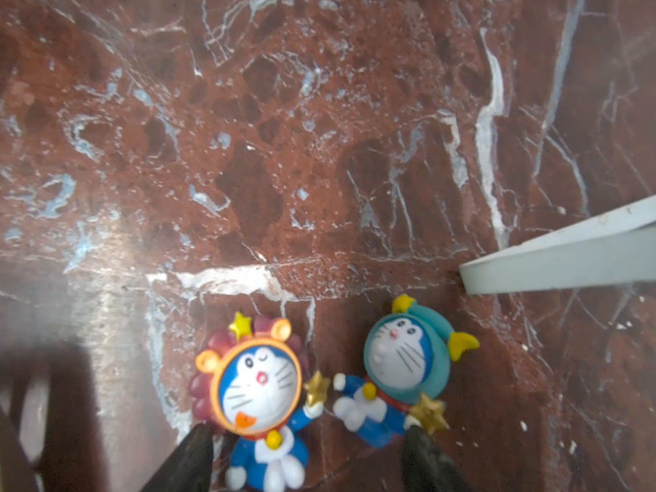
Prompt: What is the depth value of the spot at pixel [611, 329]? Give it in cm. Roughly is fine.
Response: 16cm

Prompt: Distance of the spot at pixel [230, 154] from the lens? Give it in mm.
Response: 127mm

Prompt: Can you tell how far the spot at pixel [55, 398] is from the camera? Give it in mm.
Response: 94mm

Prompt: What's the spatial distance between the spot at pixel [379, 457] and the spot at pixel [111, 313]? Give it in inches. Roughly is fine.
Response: 4in

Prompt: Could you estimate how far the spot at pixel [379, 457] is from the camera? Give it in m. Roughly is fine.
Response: 0.12m

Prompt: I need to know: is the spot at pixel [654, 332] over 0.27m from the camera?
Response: No

